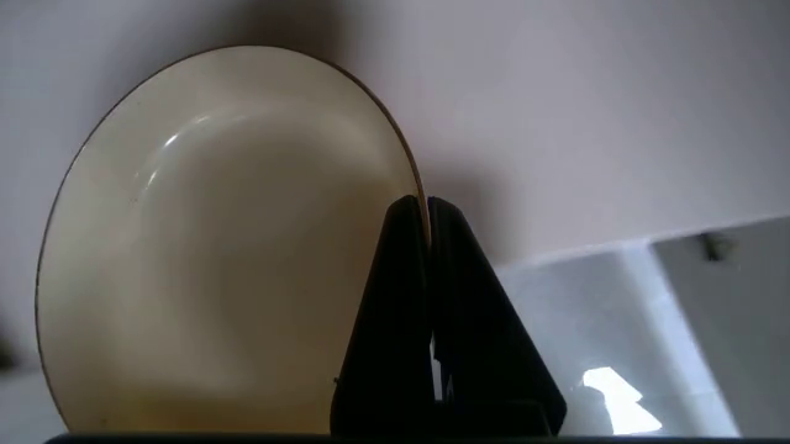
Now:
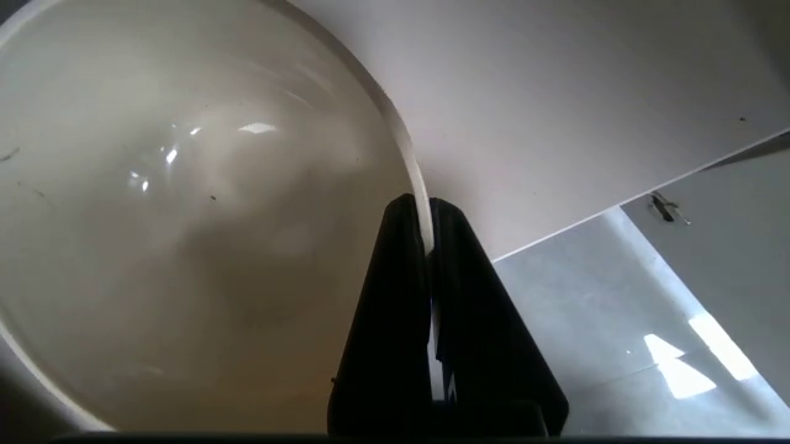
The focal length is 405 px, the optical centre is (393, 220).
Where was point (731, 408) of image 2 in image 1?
out of view
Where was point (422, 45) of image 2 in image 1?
out of view
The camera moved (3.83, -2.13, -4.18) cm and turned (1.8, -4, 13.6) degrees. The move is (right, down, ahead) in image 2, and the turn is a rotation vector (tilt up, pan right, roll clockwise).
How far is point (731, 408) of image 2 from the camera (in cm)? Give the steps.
In image 1: out of view, so can't triangulate
Estimated depth ≈ 49.7 cm
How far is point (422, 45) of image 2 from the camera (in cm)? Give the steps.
In image 1: out of view, so can't triangulate
Estimated depth ≈ 20.5 cm
